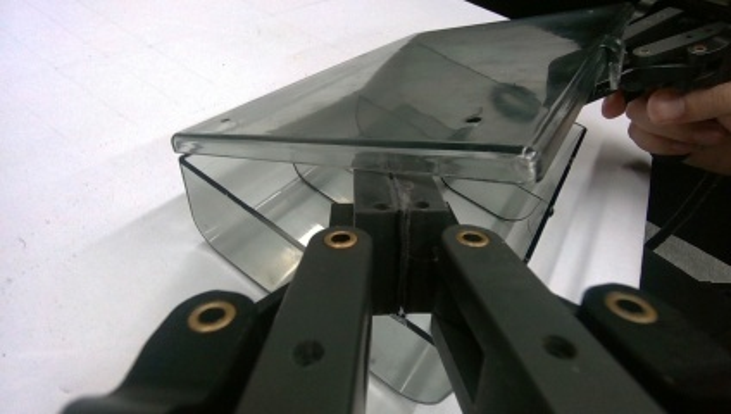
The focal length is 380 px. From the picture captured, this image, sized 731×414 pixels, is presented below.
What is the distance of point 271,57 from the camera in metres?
0.288

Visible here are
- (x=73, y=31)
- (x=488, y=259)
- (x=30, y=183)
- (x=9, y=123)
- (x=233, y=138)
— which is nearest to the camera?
(x=488, y=259)

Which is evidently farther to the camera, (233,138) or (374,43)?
(374,43)

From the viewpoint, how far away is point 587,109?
351 mm

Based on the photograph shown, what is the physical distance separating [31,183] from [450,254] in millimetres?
192

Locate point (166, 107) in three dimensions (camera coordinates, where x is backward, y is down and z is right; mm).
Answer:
(-222, -59, -119)

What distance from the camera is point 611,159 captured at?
0.964 feet

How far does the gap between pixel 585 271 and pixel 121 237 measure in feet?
0.752

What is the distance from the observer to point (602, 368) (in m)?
0.047

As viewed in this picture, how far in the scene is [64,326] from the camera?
13.0cm

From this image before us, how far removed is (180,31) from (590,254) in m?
0.325

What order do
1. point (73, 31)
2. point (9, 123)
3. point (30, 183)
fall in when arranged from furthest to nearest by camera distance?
point (73, 31)
point (9, 123)
point (30, 183)

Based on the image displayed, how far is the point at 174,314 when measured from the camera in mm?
61

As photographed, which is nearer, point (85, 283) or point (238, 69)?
point (85, 283)

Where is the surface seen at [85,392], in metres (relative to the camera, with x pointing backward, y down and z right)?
(-0.118, 0.059, -0.089)

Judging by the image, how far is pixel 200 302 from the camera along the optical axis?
0.064 m

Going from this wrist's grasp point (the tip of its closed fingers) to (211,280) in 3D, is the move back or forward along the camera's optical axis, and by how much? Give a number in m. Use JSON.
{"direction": "forward", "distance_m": 0.045}

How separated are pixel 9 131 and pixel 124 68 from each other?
3.15 inches

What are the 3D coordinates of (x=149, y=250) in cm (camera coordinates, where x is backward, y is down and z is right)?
(-15.6, 1.8, -9.1)

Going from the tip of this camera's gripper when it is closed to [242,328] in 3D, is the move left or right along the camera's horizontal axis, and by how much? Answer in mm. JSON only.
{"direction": "left", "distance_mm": 24}

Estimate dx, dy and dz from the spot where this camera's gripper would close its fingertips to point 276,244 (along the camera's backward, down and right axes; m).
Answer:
(-0.017, 0.017, -0.034)

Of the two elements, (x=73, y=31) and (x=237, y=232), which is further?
(x=73, y=31)

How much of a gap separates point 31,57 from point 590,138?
402 mm

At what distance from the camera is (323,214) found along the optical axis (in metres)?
0.189

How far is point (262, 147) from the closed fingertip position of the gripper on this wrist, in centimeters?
4.2

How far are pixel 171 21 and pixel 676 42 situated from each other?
13.19 inches

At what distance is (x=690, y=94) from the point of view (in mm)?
197
